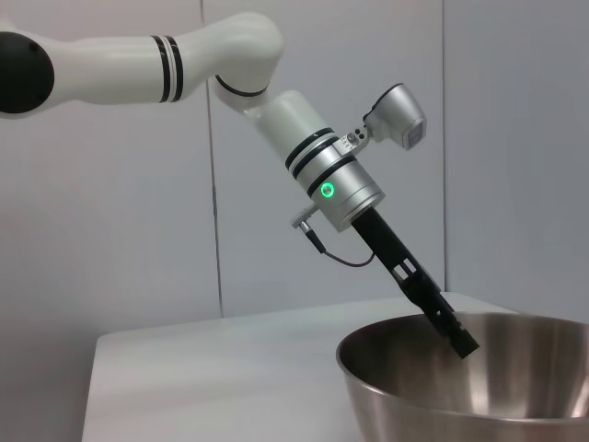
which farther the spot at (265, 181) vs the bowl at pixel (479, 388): the spot at (265, 181)
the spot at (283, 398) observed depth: 62 centimeters
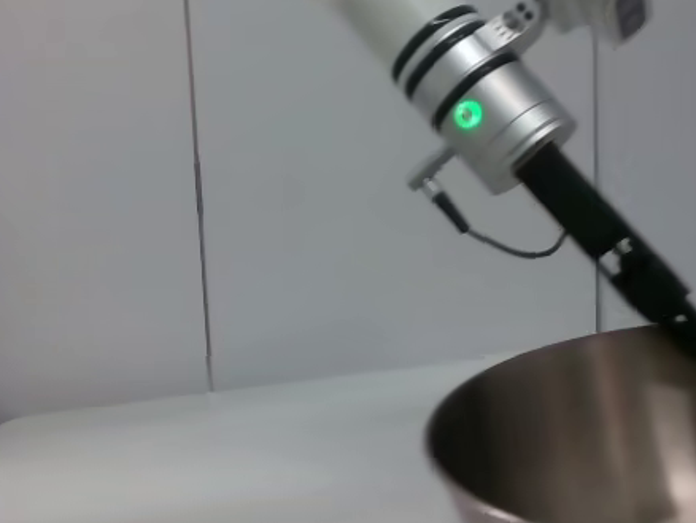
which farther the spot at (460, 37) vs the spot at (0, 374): the spot at (0, 374)
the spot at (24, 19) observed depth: 84 centimeters
